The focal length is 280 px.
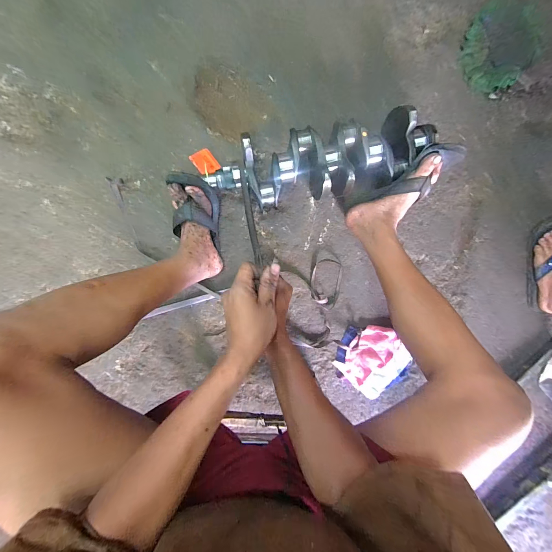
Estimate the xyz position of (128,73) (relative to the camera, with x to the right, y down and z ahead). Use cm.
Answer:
(-33.9, -46.7, 63.6)

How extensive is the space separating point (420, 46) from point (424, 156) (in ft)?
1.146

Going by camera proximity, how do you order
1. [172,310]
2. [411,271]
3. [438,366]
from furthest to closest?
[172,310], [411,271], [438,366]

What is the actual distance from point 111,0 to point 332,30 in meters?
0.507

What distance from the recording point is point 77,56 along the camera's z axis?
24.61 inches

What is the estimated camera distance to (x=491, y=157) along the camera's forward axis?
761mm

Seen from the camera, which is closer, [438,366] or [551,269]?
[438,366]

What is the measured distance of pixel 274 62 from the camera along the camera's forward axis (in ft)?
2.167

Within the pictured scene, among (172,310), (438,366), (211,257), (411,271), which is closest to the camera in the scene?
(438,366)

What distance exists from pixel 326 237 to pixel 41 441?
0.647 m

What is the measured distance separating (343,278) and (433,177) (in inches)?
12.33

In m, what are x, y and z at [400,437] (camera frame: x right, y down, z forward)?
(0.195, 0.255, 0.435)

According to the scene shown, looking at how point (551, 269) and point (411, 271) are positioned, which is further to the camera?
point (551, 269)

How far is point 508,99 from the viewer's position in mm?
730

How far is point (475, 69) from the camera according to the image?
70.7cm

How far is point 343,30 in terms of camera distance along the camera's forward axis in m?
0.664

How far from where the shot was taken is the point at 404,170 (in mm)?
622

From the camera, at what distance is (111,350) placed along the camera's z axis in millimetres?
724

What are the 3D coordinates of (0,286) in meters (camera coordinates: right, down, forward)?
(-0.669, 0.024, 0.671)

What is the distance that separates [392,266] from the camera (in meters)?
0.594

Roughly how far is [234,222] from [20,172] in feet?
1.656

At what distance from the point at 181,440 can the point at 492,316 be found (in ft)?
3.070

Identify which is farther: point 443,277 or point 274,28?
point 443,277
